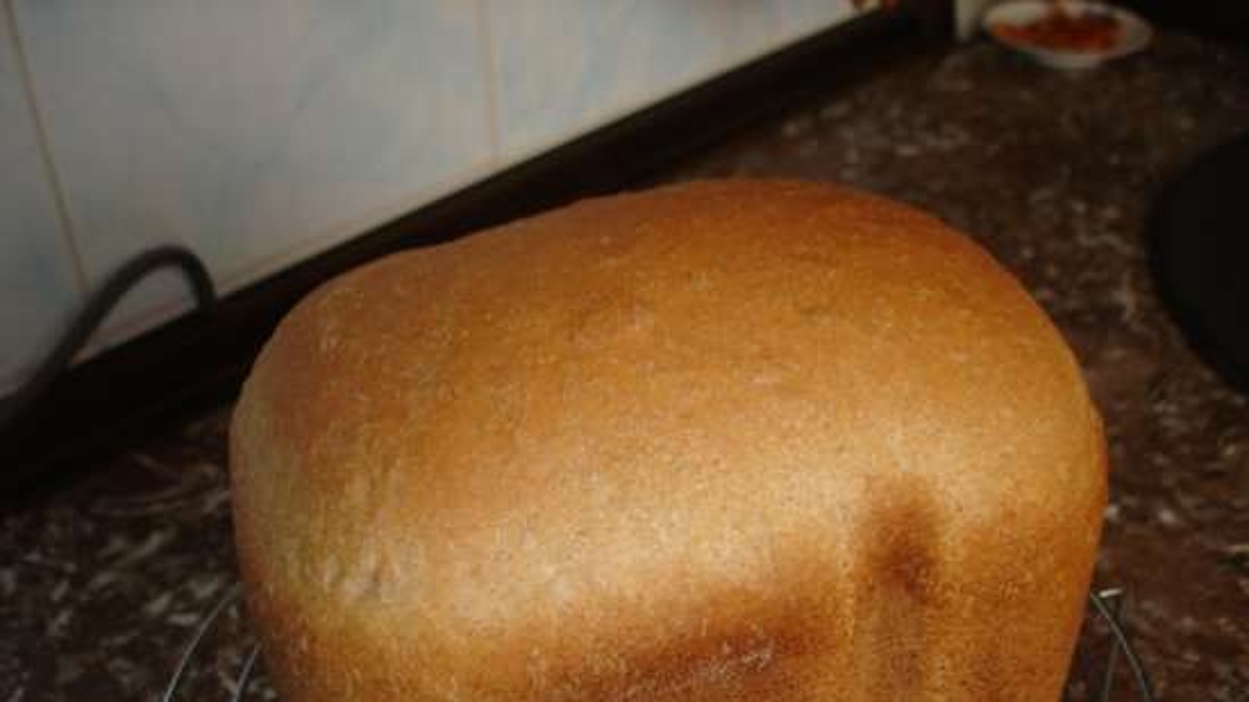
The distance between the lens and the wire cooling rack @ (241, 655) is 21.4 inches.
